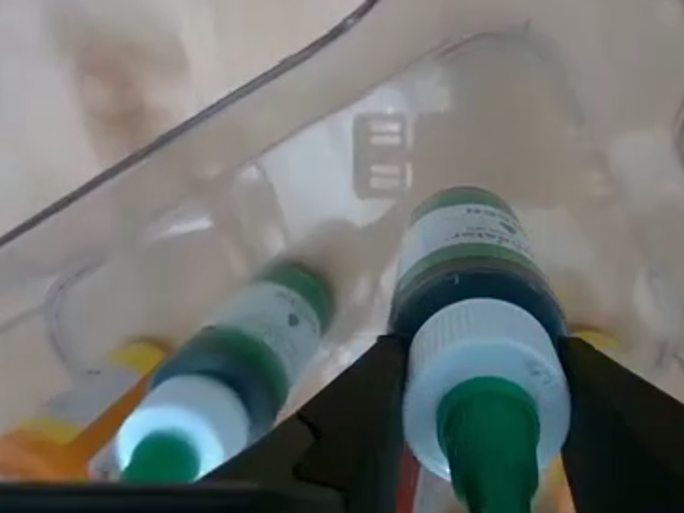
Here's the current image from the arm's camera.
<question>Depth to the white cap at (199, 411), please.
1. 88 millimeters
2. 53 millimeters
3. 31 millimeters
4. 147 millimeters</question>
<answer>4</answer>
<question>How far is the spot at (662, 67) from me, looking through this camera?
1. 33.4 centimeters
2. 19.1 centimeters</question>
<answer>2</answer>
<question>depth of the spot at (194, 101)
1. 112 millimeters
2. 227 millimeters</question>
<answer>2</answer>
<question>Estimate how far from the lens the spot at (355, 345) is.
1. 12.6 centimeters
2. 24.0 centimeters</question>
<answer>2</answer>
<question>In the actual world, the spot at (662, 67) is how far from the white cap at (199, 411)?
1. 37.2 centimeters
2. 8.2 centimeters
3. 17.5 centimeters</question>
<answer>3</answer>
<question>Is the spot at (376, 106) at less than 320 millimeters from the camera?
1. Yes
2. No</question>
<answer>1</answer>
